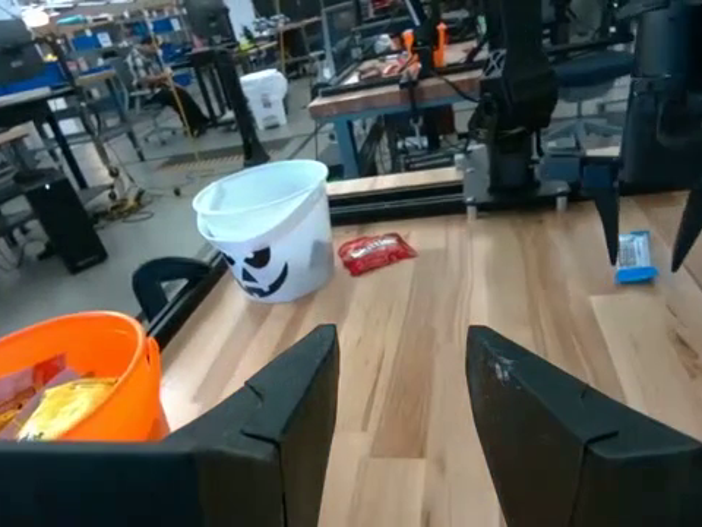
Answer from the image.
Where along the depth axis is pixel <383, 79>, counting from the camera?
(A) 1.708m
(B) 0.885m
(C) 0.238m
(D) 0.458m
(A) 1.708m
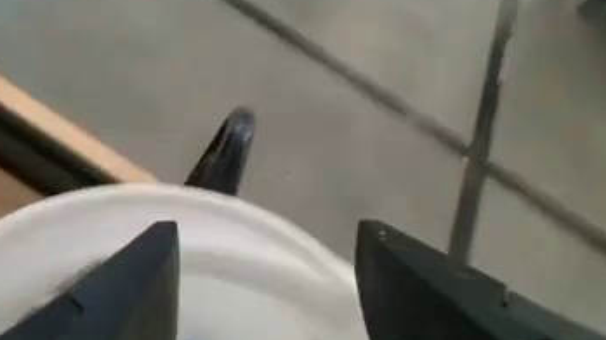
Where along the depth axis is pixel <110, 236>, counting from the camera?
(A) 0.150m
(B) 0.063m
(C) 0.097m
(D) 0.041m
(A) 0.150m
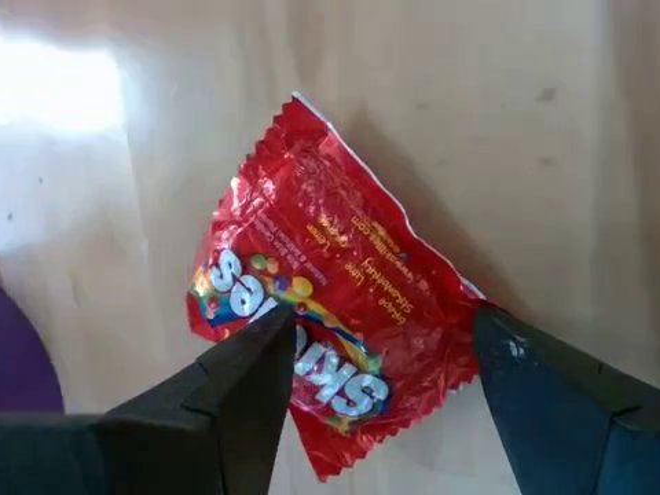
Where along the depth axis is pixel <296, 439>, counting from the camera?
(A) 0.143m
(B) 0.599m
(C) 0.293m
(A) 0.143m
